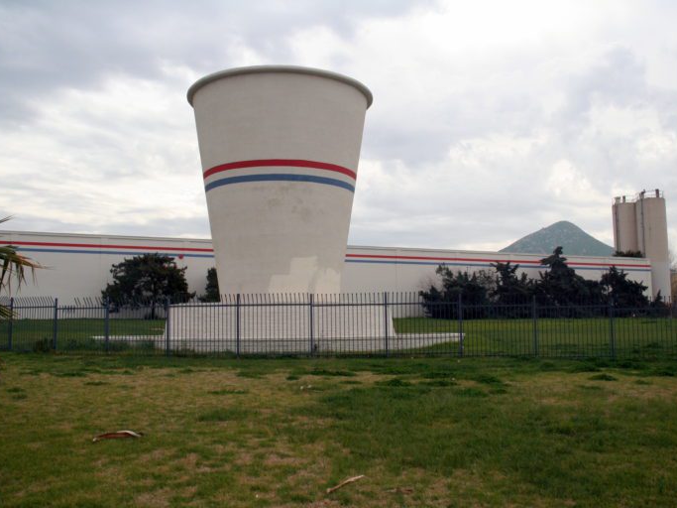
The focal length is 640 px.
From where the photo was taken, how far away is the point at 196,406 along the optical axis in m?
9.94

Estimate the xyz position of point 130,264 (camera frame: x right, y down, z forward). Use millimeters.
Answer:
(-11364, 565, 34915)

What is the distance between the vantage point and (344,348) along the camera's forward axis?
18.0m

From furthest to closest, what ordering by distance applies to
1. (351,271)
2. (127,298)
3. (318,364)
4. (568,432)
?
(351,271)
(127,298)
(318,364)
(568,432)

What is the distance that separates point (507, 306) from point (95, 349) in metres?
12.2

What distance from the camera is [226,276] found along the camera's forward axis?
19722mm

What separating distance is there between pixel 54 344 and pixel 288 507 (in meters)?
16.1

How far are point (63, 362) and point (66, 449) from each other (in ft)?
32.6

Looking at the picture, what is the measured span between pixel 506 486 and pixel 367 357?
1142cm

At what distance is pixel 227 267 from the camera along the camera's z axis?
19.6 meters

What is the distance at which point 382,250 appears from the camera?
41716mm

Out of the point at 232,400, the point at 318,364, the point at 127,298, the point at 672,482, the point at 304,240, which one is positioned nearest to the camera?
the point at 672,482

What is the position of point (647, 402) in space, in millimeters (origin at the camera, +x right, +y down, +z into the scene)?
(4660, 2232, 9629)

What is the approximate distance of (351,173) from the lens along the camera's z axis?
20234 millimetres

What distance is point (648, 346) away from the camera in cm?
1857

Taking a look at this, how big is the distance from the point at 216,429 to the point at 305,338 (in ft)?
32.0

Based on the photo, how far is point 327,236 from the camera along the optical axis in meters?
19.3

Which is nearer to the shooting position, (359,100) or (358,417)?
(358,417)

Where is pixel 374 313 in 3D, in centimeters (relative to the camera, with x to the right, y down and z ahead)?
(107, 177, 1916)

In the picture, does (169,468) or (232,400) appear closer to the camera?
(169,468)

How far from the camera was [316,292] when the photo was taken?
754 inches

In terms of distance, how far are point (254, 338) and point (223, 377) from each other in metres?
4.70

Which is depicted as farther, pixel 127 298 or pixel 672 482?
pixel 127 298
